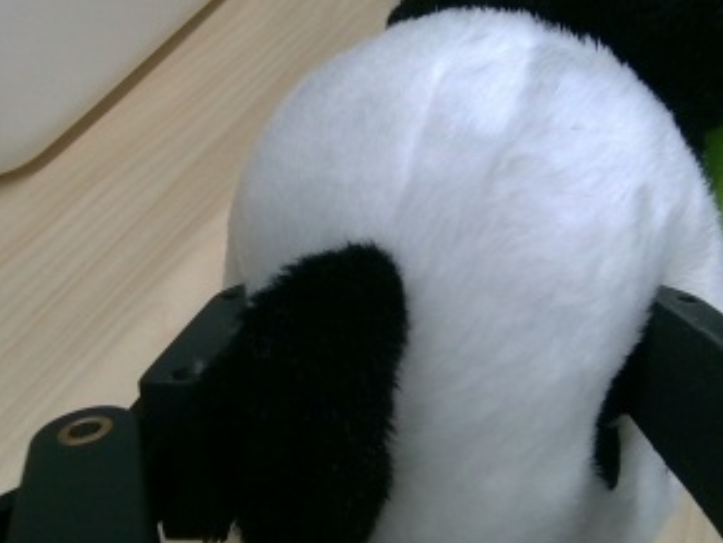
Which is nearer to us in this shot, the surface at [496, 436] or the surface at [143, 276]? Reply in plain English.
Measured from the camera, the closer of the surface at [496, 436] and the surface at [143, 276] is the surface at [496, 436].

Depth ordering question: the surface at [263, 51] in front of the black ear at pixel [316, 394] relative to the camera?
No.

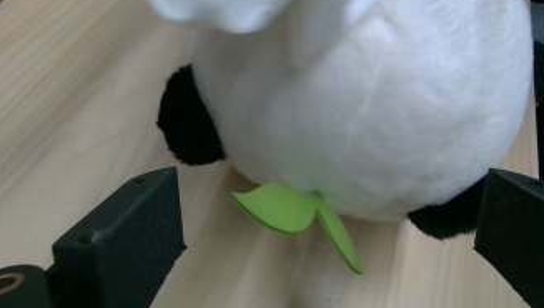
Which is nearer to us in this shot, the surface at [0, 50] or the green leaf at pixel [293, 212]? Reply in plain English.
Measured from the camera, the closer of the surface at [0, 50] and the green leaf at pixel [293, 212] is the green leaf at pixel [293, 212].

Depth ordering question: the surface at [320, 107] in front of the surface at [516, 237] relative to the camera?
No.

